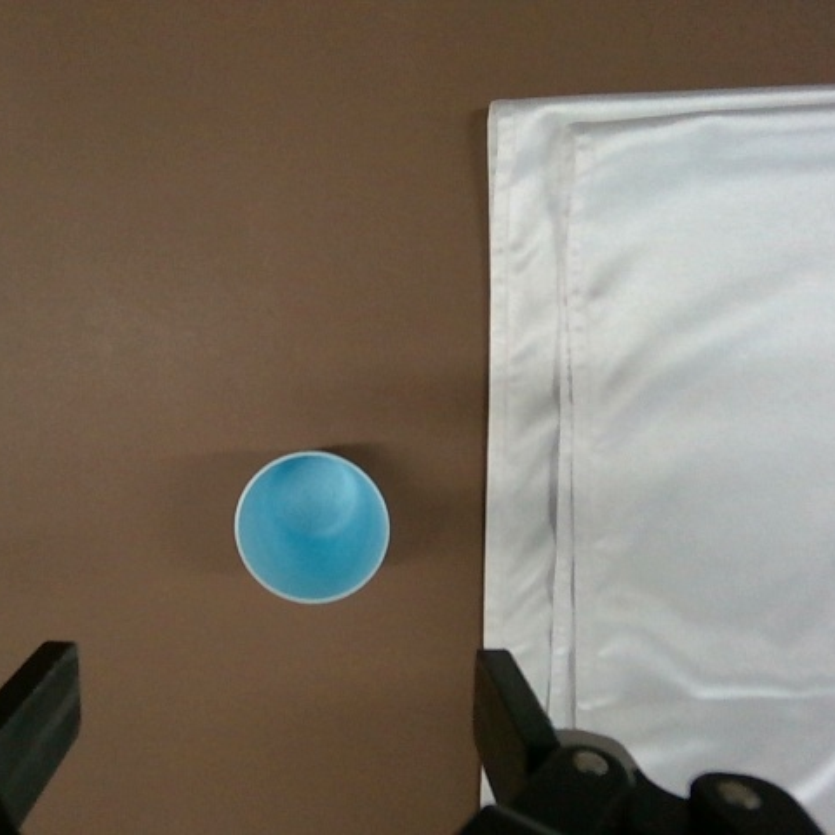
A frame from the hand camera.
(1) How far must you still advance to be level with the blue cup? Measure in metres.
Solution: 0.252
(2) How far is the cloth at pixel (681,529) from my fingertips? Measure in metres.
Solution: 0.339
(3) Work out how far left or right the blue cup is from the claw. Measure in metres.
Solution: right: 0.005
